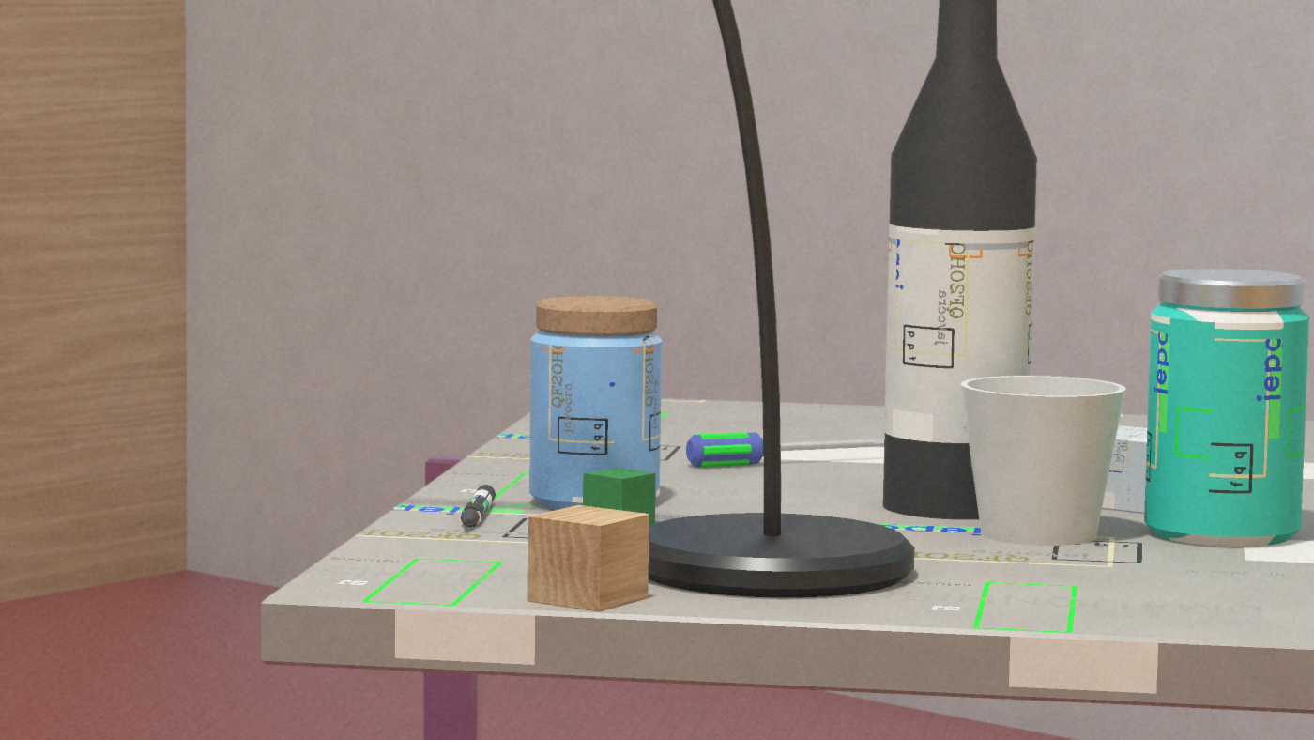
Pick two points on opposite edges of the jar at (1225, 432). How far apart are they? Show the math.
Actual span ≈ 13.7 cm
Edges: (1221, 546), (1231, 270)
Apparent span = √((1231 − 1221)² + (546 − 270)²) = 276 px
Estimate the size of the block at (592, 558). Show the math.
Actual span ≈ 5.4 cm
Edges: (529, 557), (648, 559)
Apparent span = √((648 − 529)² + (559 − 557)²) = 119 px
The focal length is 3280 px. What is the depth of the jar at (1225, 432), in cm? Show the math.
Distance from the camera = focal length × actual span / apparent span = 3280 × 13.7 / 276 = 162.8 cm
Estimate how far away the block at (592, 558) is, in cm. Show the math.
Distance from the camera = focal length × actual span / apparent span = 3280 × 5.4 / 119 = 148.8 cm
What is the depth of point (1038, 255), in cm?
429.0
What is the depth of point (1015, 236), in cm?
168.7
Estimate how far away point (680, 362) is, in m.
4.70
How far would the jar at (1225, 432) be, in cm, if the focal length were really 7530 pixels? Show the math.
Distance from the camera = focal length × actual span / apparent span = 7530 × 13.7 / 276 = 373.8 cm
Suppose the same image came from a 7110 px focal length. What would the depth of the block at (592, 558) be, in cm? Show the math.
Distance from the camera = focal length × actual span / apparent span = 7110 × 5.4 / 119 = 322.6 cm
